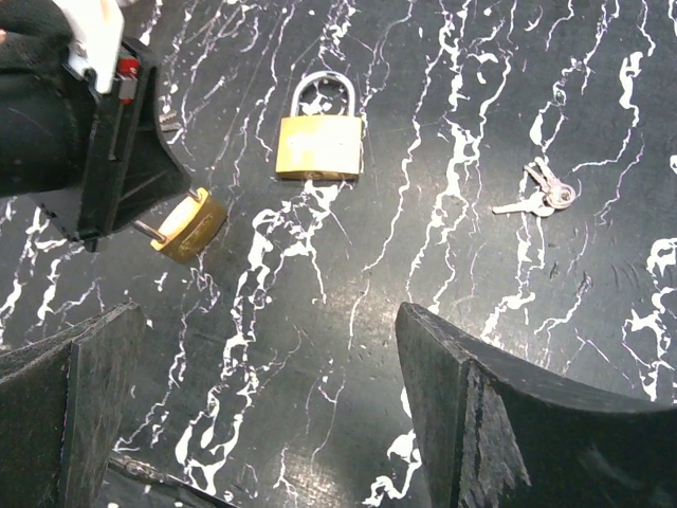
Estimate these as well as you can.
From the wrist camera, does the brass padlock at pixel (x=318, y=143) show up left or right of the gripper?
right

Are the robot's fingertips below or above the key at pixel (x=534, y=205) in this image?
below

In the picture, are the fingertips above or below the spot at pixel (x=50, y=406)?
above

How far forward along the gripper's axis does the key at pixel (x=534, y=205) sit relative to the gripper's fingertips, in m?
0.165

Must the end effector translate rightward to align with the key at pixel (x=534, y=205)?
yes

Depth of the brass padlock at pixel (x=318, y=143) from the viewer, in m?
0.369

